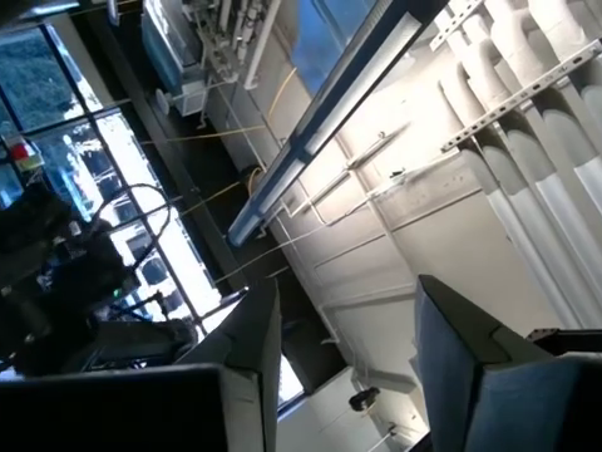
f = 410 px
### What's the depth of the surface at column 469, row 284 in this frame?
2.727 m.

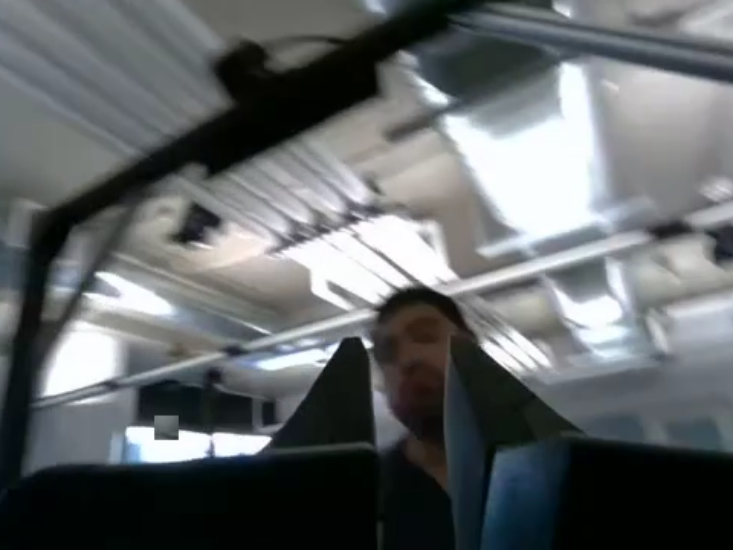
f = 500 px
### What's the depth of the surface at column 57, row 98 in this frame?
1.622 m.

